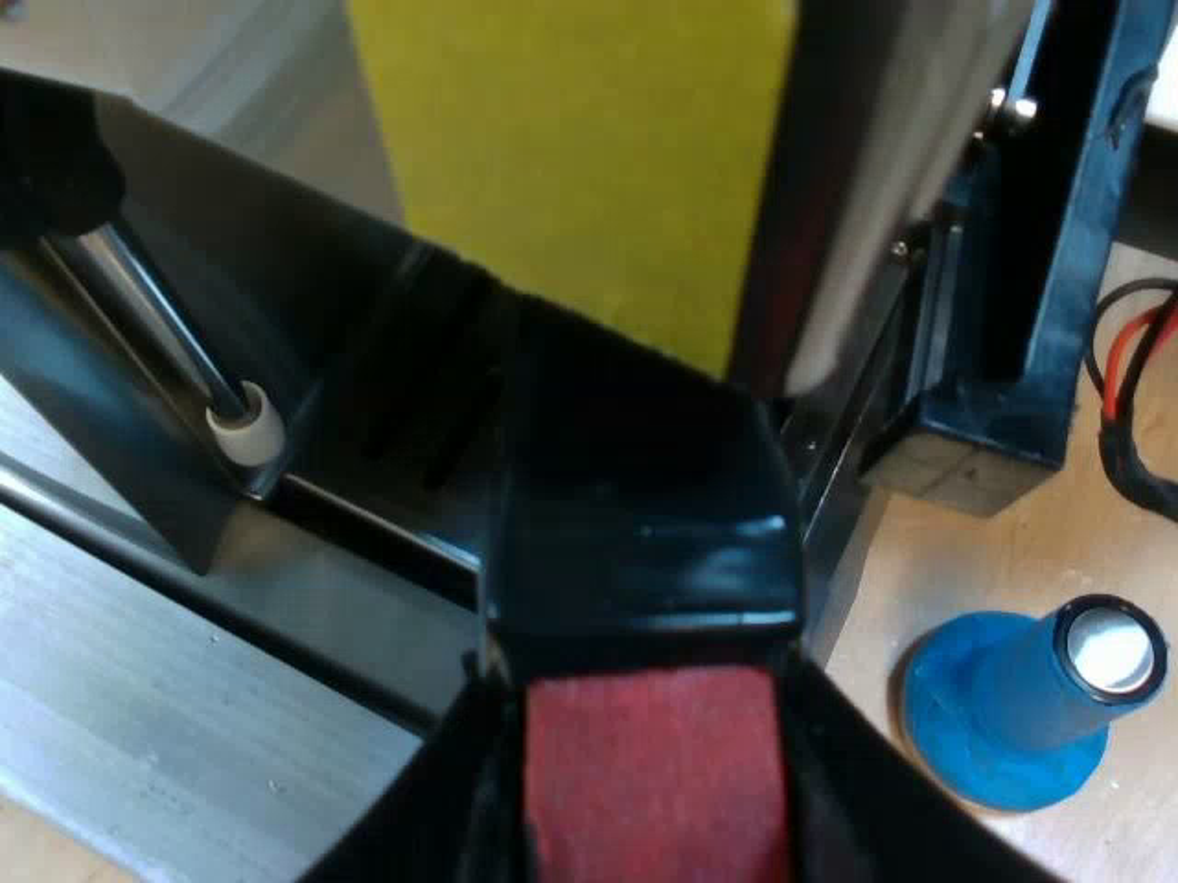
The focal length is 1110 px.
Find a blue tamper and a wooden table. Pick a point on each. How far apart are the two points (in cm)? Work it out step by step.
Blue tamper: pixel (1022, 709), depth ≈ 25.4 cm
Wooden table: pixel (884, 607), depth ≈ 30.8 cm
Gap across the image ≈ 2.4 cm
Depth gap = 30.8 − 25.4 = 5.4 cm
Straight-line distance = √(gap across the image² + depth gap²) = √(2.4² + 5.4²) = 5.9 cm
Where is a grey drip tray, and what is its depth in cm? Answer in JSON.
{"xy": [166, 681], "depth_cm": 24.3}
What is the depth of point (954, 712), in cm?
27.8
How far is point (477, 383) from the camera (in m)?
0.268
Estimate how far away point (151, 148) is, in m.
0.180
